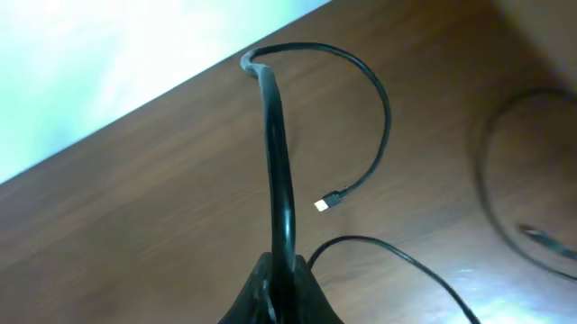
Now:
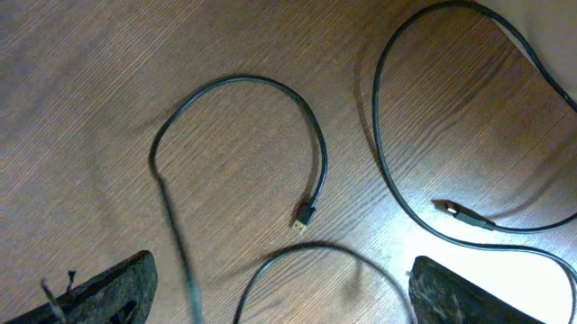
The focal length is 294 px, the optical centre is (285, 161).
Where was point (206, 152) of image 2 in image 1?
[358, 145]
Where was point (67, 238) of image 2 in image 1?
[257, 173]
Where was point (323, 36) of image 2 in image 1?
[453, 94]
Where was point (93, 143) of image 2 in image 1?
[291, 122]
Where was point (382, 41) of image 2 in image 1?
[495, 106]
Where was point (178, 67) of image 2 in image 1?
[355, 92]
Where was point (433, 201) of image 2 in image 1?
[516, 225]
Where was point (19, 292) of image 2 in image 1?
[219, 197]
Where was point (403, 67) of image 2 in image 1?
[508, 126]
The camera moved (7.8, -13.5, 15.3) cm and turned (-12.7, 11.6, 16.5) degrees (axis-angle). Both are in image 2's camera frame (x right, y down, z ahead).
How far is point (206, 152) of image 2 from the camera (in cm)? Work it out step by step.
Match in image 1: (358, 145)
Lens distortion: small
Corrected for the turn = (358, 145) rotated by (12.7, -11.6, -16.5) degrees = (282, 68)
Parallax in y = 68 - 152 = -84 px
Pixels from centre = 68 - 161 = -93 px
Depth = (focal length · move down - pixels from centre · move ahead) / parallax = (294 · (-13.5) - (-93) · 15.3) / (-84) = (-3969 - (-1422.9)) / (-84) = -2546.1 / (-84) = 30.3 cm
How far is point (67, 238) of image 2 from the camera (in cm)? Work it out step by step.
Match in image 1: (257, 173)
Lens distortion: small
Corrected for the turn = (257, 173) rotated by (12.7, -11.6, -16.5) degrees = (190, 124)
Parallax in x = 190 - 67 = 123 px
Pixels from centre = 190 - 285 = -95 px
Depth = (focal length · move right - pixels from centre · move ahead) / parallax = (294 · 7.8 - (-95) · 15.3) / 123 = (2293.2 - (-1453.5)) / 123 = 3746.7 / 123 = 30.5 cm
